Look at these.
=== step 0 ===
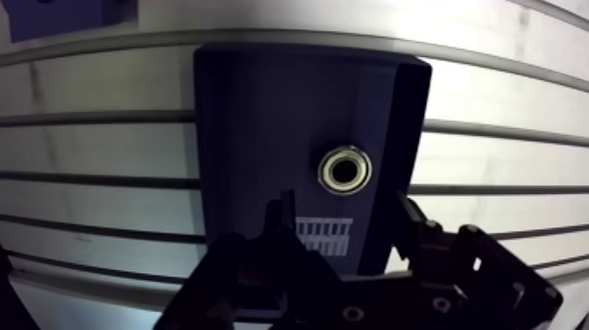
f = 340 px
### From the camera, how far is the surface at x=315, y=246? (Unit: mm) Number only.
246

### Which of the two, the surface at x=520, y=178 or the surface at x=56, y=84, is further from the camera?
surface at x=520, y=178

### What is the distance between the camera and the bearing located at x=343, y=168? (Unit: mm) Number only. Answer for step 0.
210

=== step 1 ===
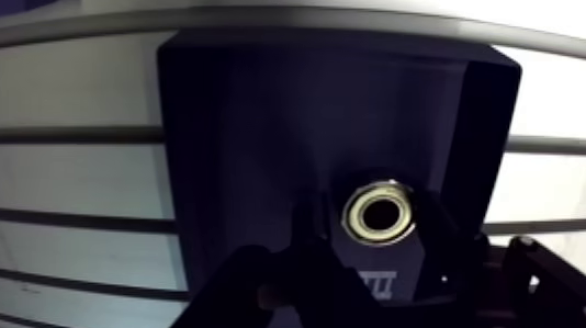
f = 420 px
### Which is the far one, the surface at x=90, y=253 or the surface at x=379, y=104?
surface at x=90, y=253

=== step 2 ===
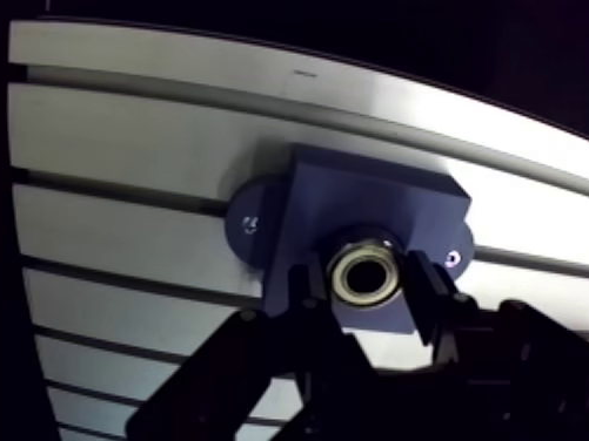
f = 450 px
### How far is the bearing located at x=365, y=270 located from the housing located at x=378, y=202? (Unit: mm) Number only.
28

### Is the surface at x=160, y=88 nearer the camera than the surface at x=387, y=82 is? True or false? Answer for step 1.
true

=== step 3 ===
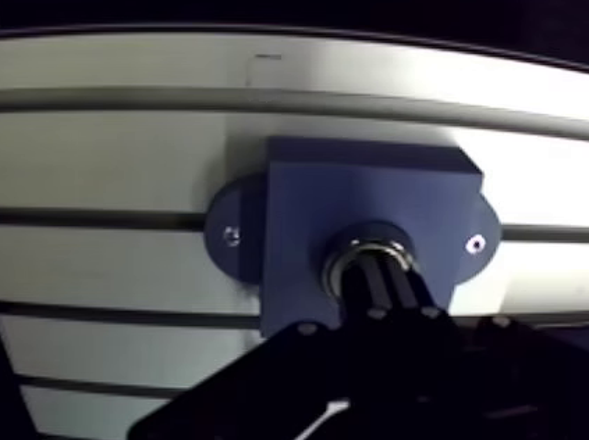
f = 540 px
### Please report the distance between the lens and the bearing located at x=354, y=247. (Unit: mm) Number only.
178

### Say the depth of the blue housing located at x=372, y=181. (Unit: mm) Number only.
177

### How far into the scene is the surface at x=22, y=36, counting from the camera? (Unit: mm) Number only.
168

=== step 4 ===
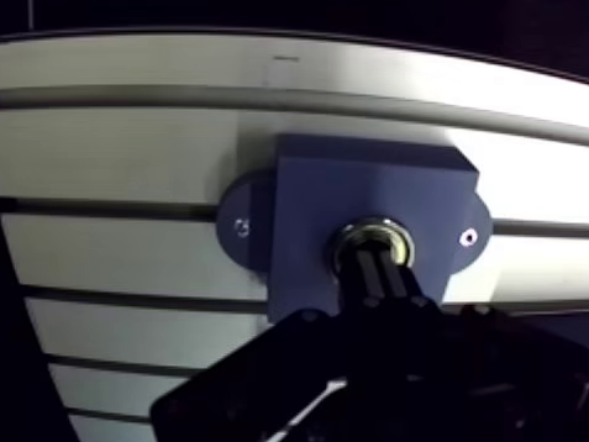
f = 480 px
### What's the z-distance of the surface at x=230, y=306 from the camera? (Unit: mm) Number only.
228

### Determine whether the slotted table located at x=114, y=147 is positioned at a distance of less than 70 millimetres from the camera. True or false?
false

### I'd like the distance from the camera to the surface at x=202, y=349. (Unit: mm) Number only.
237

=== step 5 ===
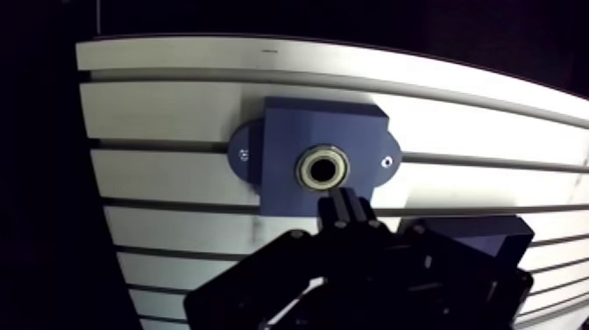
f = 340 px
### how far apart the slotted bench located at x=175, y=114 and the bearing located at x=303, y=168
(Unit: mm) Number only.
91

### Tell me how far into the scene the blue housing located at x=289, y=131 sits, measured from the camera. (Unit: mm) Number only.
197

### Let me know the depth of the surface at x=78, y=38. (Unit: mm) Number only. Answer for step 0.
181

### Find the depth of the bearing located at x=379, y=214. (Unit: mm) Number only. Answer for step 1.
179

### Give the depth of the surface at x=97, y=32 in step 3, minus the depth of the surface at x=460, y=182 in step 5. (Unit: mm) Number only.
-80

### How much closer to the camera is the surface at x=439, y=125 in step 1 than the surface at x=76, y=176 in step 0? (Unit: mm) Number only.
64

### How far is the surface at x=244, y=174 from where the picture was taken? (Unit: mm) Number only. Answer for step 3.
199

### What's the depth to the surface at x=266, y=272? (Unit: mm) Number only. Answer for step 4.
199

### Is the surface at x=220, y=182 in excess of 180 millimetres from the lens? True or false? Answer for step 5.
true

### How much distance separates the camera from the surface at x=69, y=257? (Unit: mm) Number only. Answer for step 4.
205

